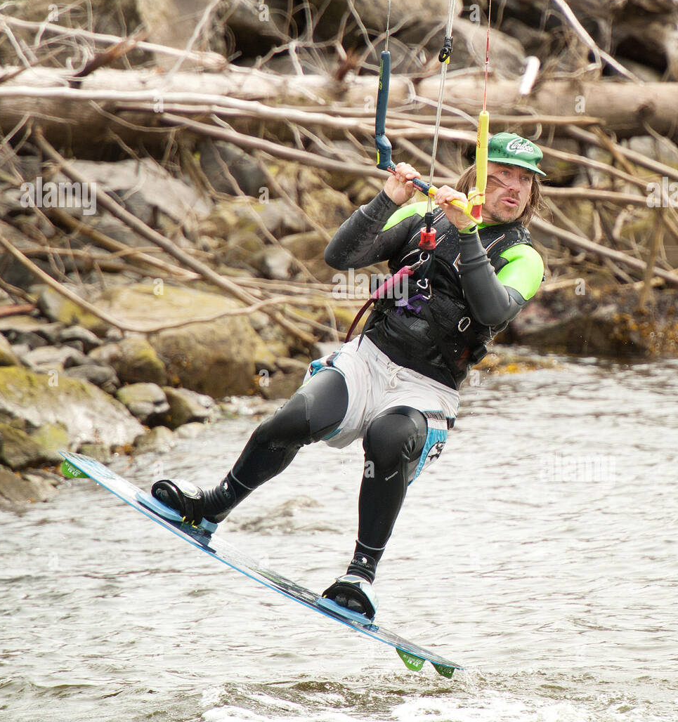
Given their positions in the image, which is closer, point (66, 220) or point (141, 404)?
point (141, 404)

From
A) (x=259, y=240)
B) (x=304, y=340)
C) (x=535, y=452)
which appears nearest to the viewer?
(x=535, y=452)

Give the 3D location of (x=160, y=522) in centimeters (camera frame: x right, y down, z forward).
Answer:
(-77, 70, 484)

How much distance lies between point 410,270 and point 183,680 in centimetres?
202

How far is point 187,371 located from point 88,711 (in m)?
5.75

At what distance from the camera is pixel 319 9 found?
1459 centimetres

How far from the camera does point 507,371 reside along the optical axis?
1138 centimetres

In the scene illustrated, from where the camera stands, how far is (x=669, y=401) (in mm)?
9846

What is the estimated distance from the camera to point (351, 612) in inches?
182

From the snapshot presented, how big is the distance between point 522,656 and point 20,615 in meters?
2.54

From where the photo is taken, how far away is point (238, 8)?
13.9 m

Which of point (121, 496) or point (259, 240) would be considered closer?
point (121, 496)

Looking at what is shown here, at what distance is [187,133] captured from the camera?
10.4 meters

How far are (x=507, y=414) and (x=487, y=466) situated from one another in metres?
1.45

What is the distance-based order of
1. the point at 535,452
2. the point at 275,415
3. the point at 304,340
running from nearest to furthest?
1. the point at 275,415
2. the point at 535,452
3. the point at 304,340

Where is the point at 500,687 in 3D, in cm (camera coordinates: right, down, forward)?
(68, 138, 469)

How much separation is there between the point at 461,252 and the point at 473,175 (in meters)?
0.77

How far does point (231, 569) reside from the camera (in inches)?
264

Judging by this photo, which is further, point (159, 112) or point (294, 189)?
point (294, 189)

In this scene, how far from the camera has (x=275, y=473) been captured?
4.75 m

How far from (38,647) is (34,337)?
17.0ft

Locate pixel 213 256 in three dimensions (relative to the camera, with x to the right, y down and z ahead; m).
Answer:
(-1.38, -1.15, 12.17)

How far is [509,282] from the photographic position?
449 centimetres
